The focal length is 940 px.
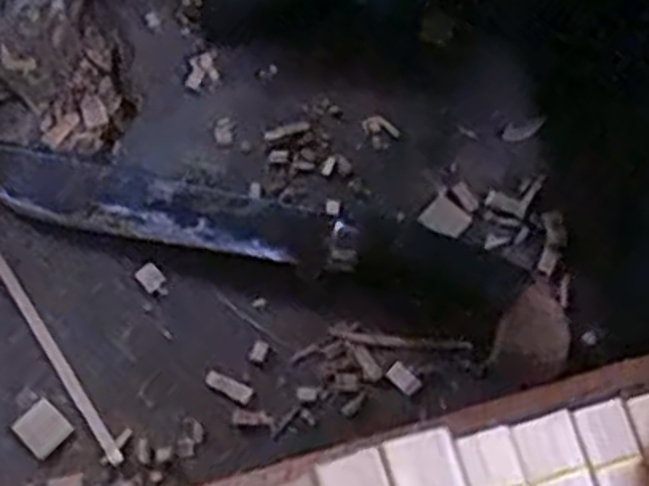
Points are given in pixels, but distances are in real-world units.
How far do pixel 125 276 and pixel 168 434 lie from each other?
0.09m

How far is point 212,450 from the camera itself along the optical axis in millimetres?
487

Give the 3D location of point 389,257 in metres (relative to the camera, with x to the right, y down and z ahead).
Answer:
(0.036, 0.008, 0.531)

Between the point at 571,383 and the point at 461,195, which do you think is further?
the point at 461,195

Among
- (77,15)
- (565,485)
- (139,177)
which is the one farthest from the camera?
(77,15)

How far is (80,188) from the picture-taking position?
52.9 centimetres

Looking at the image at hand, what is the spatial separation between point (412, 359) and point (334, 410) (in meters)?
0.05

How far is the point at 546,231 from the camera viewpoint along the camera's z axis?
1.769ft

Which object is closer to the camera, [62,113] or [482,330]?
[482,330]

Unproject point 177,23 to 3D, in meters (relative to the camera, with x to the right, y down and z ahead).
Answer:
(-0.091, -0.136, 0.575)

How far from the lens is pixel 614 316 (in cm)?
55.5

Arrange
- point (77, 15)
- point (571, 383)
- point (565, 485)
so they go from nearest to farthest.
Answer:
point (565, 485)
point (571, 383)
point (77, 15)

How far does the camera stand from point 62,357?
502mm

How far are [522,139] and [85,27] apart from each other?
27.9cm

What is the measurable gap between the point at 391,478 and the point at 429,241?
0.23 metres

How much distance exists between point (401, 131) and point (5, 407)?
0.893 ft

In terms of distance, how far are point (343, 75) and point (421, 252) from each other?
0.391ft

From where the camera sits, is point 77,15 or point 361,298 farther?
point 77,15

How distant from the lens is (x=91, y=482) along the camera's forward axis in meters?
0.47

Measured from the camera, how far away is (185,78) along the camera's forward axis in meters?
0.56

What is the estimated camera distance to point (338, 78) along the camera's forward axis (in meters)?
0.57

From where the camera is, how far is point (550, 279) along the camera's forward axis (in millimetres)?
529

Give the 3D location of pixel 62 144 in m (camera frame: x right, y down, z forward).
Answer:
(-0.156, -0.059, 0.550)
